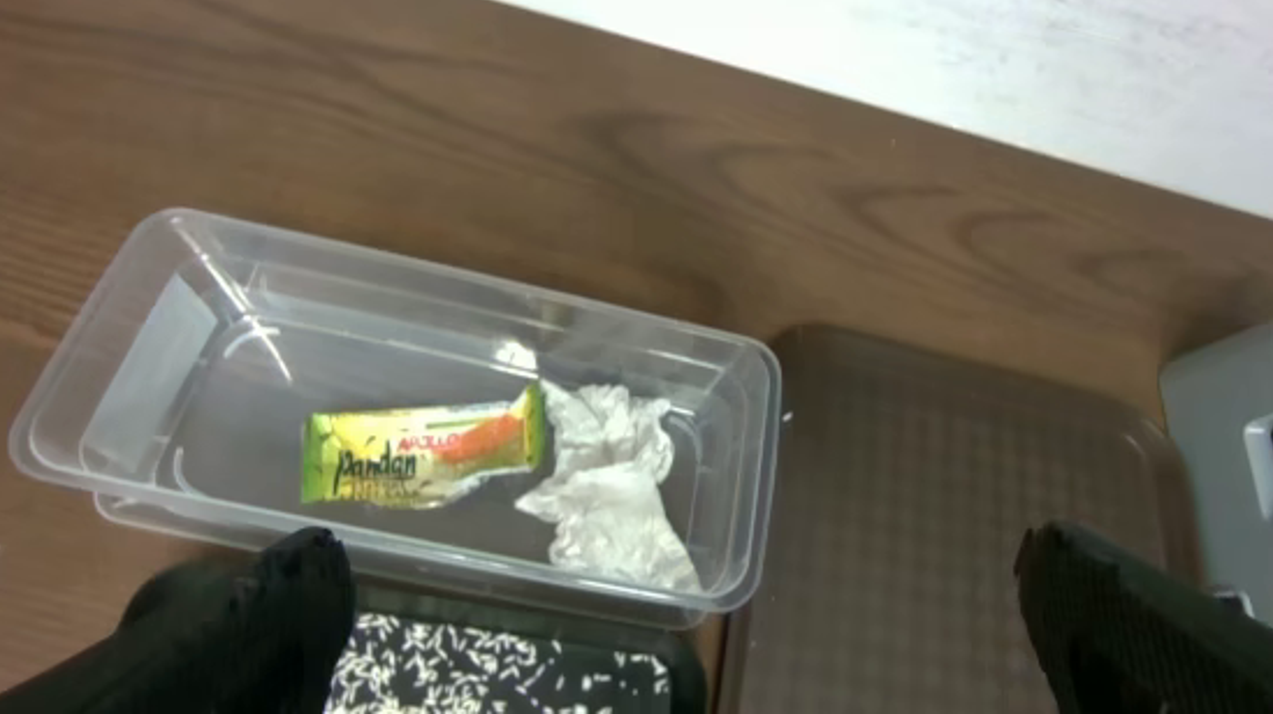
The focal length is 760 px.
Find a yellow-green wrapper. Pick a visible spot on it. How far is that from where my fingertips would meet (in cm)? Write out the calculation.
Where the fingertips would meet: pixel (671, 563), depth ≈ 9.5 cm
Yellow-green wrapper: pixel (409, 457), depth ≈ 41.4 cm
Ahead = object depth - fingertip depth = 41.4 - 9.5 = 31.9 cm
Right of the fingertips ≈ -14.8 cm
Down from the fingertips ≈ 5.5 cm
Distance = √(ahead² + right² + down²) = √(31.9² + (-14.8)² + 5.5²) = 35.6 cm
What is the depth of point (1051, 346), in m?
0.554
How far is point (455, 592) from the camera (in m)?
0.400
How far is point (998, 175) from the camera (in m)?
0.624
